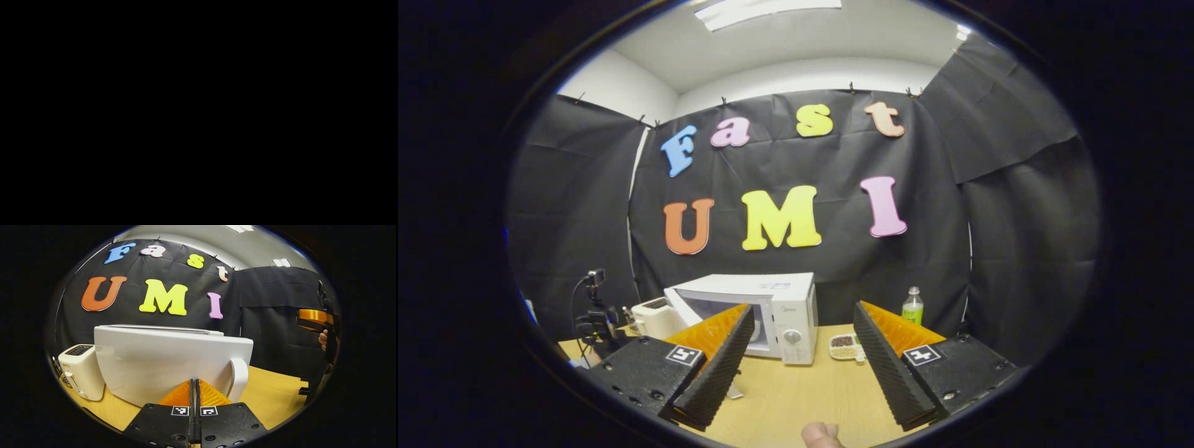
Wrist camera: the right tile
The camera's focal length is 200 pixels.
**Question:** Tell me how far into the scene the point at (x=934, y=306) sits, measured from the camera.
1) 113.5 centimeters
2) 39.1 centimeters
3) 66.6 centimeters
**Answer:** 3) 66.6 centimeters

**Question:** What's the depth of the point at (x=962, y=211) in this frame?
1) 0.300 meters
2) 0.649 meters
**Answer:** 2) 0.649 meters

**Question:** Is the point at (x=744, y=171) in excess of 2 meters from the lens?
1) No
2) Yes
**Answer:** 1) No

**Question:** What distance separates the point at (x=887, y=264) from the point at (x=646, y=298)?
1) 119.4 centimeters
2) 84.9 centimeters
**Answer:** 1) 119.4 centimeters

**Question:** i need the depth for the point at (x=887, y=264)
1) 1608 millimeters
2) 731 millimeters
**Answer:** 2) 731 millimeters

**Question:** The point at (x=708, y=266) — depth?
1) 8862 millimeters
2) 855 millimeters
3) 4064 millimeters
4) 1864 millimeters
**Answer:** 2) 855 millimeters

